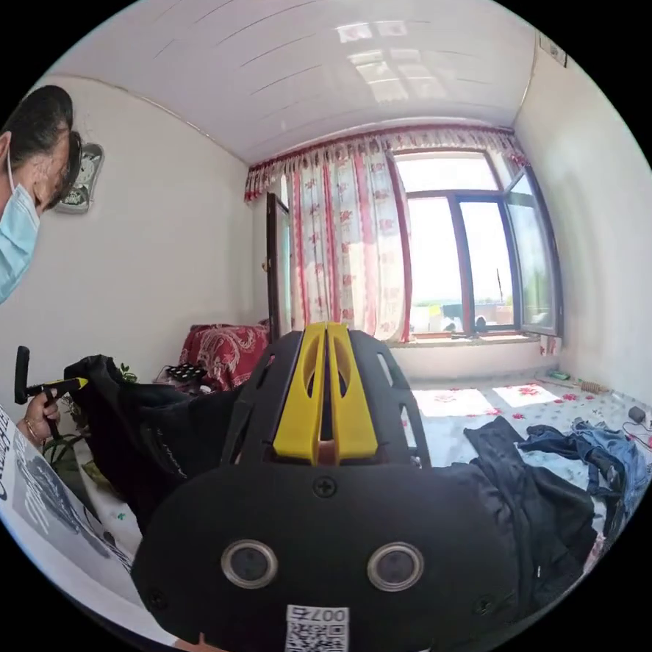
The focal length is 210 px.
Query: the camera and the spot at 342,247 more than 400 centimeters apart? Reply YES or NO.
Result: NO.
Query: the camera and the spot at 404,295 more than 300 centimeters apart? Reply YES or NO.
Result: NO.
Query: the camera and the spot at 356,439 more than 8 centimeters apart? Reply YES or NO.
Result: NO.
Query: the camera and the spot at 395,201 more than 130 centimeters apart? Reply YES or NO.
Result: YES.
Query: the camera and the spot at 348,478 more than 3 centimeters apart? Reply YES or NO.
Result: YES.
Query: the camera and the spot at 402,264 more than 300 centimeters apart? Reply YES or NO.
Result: NO.
